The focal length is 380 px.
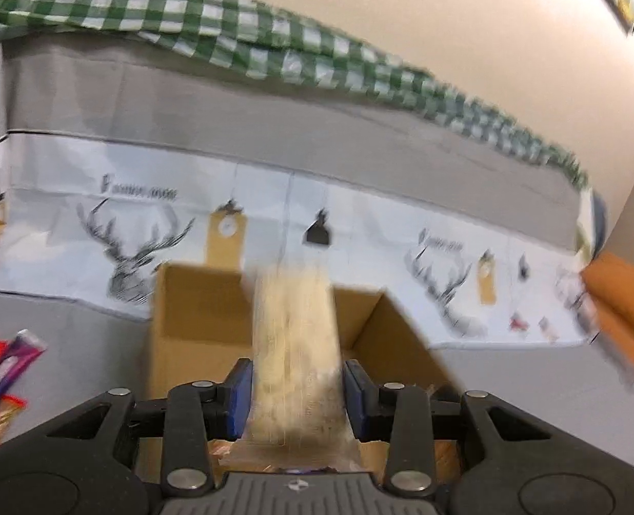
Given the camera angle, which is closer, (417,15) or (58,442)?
(58,442)

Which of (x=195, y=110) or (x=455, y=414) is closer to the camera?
(x=455, y=414)

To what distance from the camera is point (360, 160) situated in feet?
2.31

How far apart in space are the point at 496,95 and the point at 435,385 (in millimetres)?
851

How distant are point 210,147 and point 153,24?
228 millimetres

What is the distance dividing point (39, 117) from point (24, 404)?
0.42 m

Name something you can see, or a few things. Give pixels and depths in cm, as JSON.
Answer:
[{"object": "deer-print cloth", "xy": [132, 235], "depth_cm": 55.7}, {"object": "grey cover", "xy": [70, 343], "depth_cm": 36.2}, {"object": "pale cracker pack", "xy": [296, 343], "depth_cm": 14.5}, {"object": "open cardboard box", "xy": [204, 313], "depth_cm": 41.0}]

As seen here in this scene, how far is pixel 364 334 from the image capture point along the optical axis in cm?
49.9

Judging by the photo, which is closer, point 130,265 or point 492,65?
point 130,265

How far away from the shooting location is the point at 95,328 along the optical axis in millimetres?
398

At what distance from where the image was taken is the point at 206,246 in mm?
609

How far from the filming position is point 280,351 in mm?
143

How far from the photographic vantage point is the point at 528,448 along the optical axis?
0.209ft

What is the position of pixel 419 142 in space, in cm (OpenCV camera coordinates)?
(21.4, -24.0, 75.1)

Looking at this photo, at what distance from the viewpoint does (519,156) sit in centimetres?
89.7

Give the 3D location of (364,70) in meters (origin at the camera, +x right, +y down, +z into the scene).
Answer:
(0.092, -0.353, 0.654)

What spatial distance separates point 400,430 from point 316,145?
63.1 centimetres

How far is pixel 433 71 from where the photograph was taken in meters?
0.80
